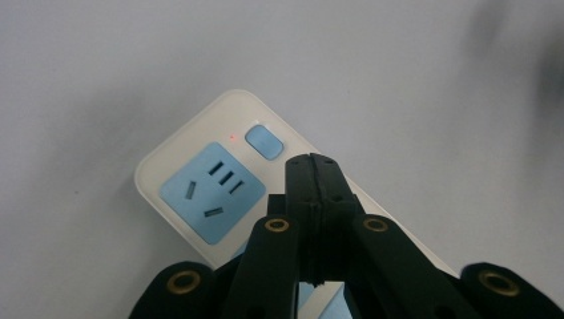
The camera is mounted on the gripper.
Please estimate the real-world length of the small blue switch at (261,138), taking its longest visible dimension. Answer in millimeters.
18 millimeters.

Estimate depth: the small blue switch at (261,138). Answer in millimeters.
140 millimeters.

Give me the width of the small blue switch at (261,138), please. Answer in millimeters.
11 millimeters.

